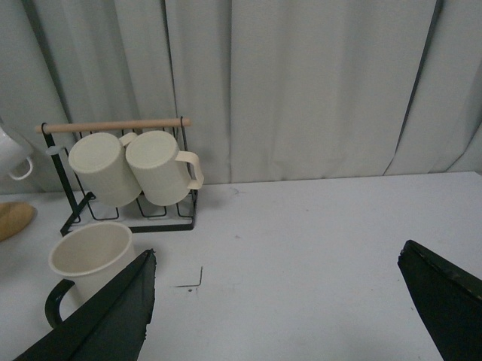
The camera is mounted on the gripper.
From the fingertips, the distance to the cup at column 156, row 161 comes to 34.8 cm.
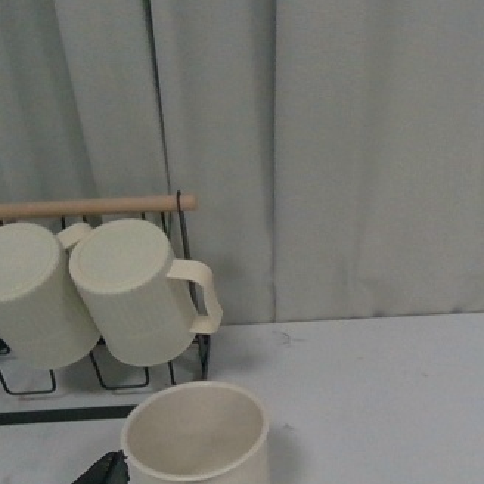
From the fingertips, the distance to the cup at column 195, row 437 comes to 35.6 cm.
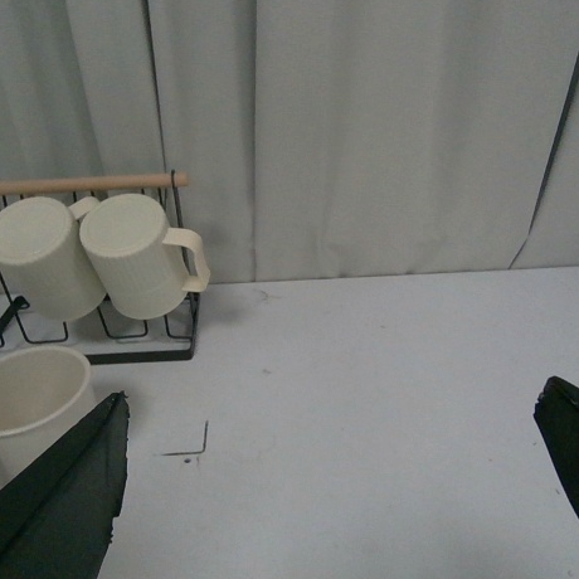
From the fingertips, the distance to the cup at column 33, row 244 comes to 38.5 cm.
